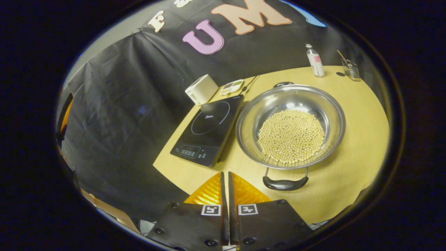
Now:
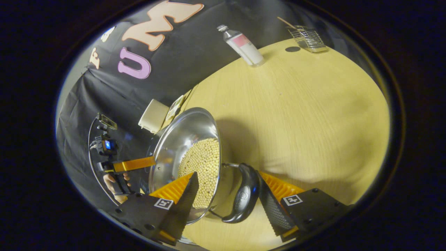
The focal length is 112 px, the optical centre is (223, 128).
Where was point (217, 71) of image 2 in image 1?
[282, 71]
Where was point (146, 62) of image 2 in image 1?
[221, 41]
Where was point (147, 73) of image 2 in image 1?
[214, 50]
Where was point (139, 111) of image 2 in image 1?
[182, 82]
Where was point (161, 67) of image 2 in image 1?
[233, 50]
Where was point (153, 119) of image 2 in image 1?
[204, 90]
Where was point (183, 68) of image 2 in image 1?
[255, 57]
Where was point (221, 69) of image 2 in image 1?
[285, 70]
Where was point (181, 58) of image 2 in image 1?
[258, 49]
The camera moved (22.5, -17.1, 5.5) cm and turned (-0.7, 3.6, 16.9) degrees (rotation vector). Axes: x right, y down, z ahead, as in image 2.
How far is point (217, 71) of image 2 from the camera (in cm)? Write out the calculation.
Match in image 1: (282, 71)
Lens distortion: too large to triangulate
Estimated depth ~ 49.6 cm
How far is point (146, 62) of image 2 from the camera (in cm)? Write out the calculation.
Match in image 1: (221, 41)
Lens distortion: too large to triangulate
Estimated depth ~ 42.6 cm
